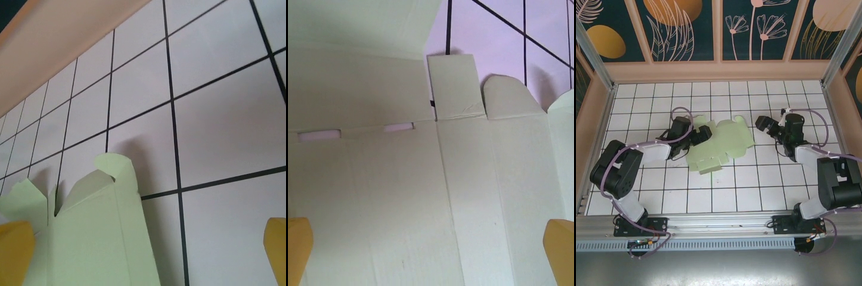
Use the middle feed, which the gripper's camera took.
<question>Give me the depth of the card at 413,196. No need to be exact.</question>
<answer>approximately 6 inches</answer>
